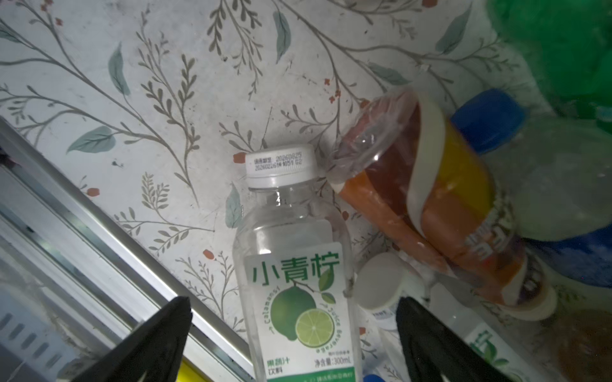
> Please report the distance between the fingertips and the lime drink bottle @ (292, 243). Measure in millimetres.
28
> left or right of the jaws: the blue-capped bottle @ (547, 155)
right
> In the hand cam, gripper up or down to aim squarely at the blue-capped bottle @ (547, 155)?
up
> How far ahead of the fingertips is the blue-capped bottle @ (547, 155), measured along the gripper's pointing direction (millimetres)?
72
